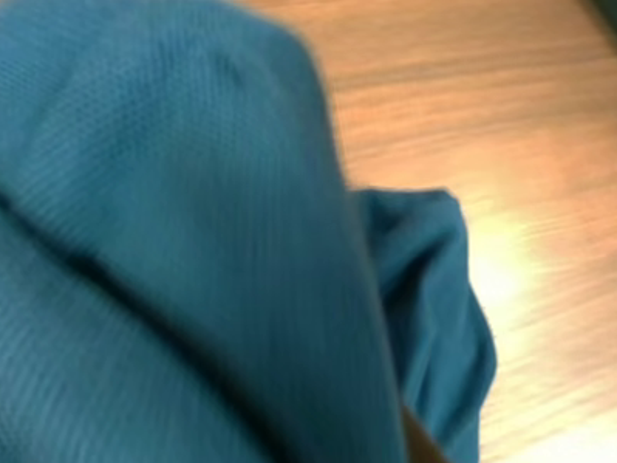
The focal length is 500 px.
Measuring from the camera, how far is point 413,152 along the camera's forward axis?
315 millimetres

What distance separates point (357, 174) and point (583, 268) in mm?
167

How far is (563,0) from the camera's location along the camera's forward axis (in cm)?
39.8

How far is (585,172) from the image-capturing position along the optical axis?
350 mm

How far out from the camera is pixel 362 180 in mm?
299

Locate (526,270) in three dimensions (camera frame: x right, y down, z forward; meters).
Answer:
(0.139, 0.025, 0.312)

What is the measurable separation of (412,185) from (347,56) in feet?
0.306

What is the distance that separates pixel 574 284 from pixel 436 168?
0.119 m

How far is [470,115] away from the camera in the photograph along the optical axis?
0.336 m

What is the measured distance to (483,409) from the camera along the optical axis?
0.278 metres

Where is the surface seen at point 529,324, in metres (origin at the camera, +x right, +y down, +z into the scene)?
(0.136, 0.057, 0.302)

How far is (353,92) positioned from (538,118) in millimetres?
142

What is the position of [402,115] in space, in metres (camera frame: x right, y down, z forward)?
(0.061, -0.074, 0.321)

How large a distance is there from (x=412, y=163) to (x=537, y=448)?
18.3 centimetres

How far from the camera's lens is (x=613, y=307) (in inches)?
12.69

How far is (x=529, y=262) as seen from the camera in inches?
12.40

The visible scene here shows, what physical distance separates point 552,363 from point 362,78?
213mm

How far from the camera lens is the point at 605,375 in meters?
0.306
